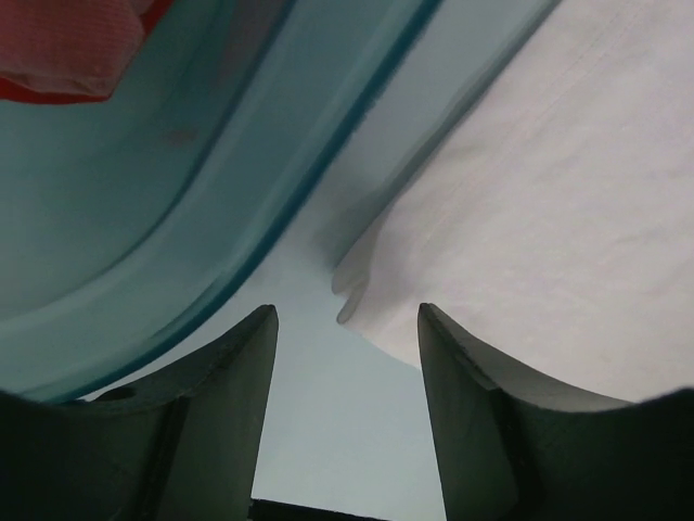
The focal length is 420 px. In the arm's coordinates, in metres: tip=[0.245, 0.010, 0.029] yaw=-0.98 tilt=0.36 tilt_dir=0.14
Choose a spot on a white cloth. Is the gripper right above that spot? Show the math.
White cloth: at (543, 228)
Going straight down, the gripper lands at: (341, 289)
Gap right in the image: about 0.079 m
Gap up in the image: about 0.018 m
Image right, in the arm's axes = (cos(yaw), sin(yaw)) = (cos(-0.98), sin(-0.98)) = (0.557, -0.830)
Image up, in the arm's axes = (-sin(yaw), cos(yaw)) = (0.830, 0.557)
Move = gap right * image right + gap up * image up = 0.079 * (0.557, -0.830) + 0.018 * (0.830, 0.557) = (0.059, -0.056) m
Target = tip + move = (0.245, 0.010) + (0.059, -0.056) = (0.304, -0.046) m
Distance to move = sqrt(0.059^2 + (-0.056)^2) = 0.081 m
Lined up (within 0.02 m)? 0.081 >= 0.02, so no
